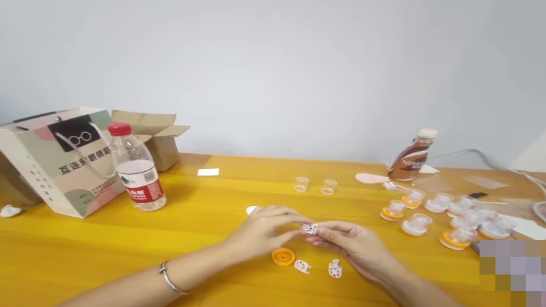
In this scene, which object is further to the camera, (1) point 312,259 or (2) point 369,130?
(2) point 369,130

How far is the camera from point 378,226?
43.6 cm

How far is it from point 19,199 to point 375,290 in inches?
26.82

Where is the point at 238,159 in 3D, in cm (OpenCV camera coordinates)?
(-10.6, 2.7, 68.5)

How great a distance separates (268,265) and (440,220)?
368 millimetres

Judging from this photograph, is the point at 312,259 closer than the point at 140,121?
Yes

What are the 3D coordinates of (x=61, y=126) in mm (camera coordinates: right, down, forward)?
(-334, -57, 331)

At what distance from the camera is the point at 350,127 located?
1.33 m

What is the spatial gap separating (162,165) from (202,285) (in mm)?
405

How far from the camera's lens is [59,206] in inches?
14.54

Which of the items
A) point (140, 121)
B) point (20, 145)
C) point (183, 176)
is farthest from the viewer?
point (140, 121)

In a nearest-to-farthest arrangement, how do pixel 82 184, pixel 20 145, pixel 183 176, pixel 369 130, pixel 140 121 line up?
pixel 20 145
pixel 82 184
pixel 183 176
pixel 140 121
pixel 369 130

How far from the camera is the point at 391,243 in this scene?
1.279 ft

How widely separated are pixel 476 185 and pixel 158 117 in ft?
2.78

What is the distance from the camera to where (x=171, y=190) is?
1.641 feet

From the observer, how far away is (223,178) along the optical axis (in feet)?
1.87

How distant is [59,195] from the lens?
1.140 ft

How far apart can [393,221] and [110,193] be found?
580 mm

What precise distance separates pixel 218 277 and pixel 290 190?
0.974 feet

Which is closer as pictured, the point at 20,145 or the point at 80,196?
the point at 20,145

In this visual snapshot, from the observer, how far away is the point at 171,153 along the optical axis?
0.61m

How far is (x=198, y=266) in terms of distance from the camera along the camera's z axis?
0.24 m

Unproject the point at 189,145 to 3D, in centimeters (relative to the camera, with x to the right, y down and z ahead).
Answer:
(-56.3, -6.5, 148.2)
